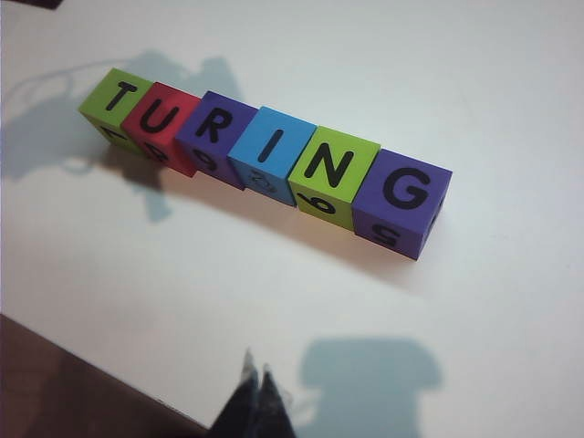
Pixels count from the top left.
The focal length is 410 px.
Which is horizontally closer to the left edge of the image, the lime green block at [329, 172] or the red block at [155, 120]?
(A) the red block (B) the lime green block
(A) the red block
If a divider is placed between the lime green block at [329, 172] and the red block at [155, 120], on which side of it in the image does the lime green block at [329, 172] end up, left or right?
(A) right (B) left
(A) right
